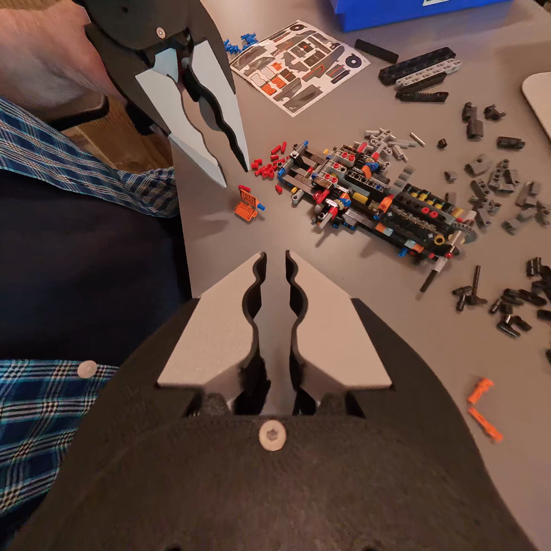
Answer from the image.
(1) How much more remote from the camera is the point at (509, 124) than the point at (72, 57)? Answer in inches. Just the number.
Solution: 3.4
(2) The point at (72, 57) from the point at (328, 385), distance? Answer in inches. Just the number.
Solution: 12.3
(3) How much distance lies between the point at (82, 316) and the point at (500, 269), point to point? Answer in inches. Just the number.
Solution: 14.4
